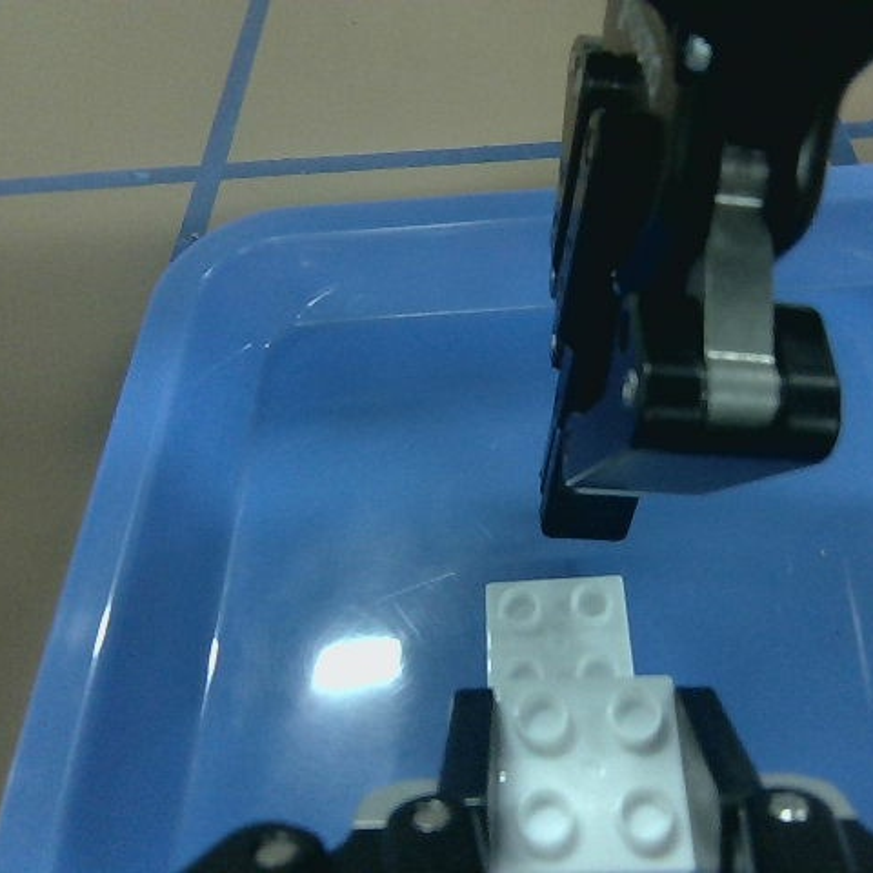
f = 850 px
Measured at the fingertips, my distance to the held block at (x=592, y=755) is 0.020 meters.
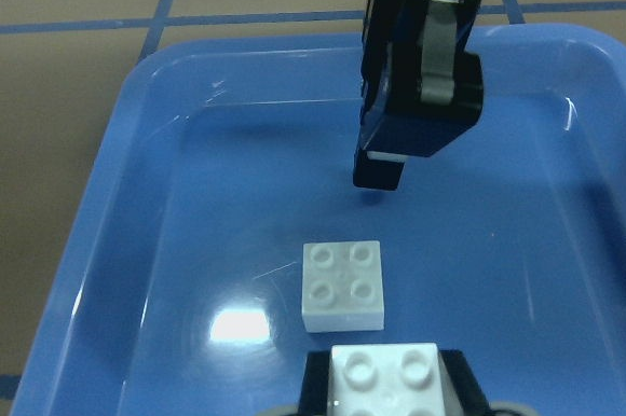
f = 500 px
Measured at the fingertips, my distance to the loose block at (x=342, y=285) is 0.047 meters.
